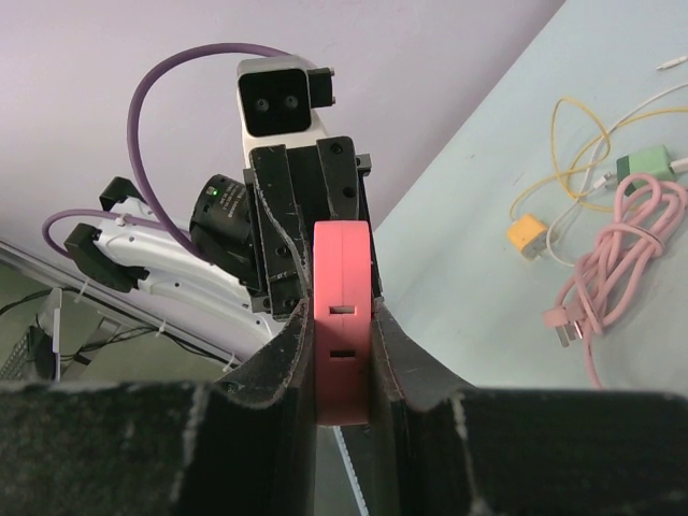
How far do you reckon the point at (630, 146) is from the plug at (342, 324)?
517 millimeters
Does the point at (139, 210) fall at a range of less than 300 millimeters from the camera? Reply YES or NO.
NO
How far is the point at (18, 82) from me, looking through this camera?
636 millimeters
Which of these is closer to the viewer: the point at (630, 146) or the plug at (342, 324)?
the plug at (342, 324)
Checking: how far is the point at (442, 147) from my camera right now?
863 millimeters
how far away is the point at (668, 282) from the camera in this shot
376 millimeters
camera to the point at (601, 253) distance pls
408 millimeters
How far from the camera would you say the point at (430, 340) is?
568 millimeters
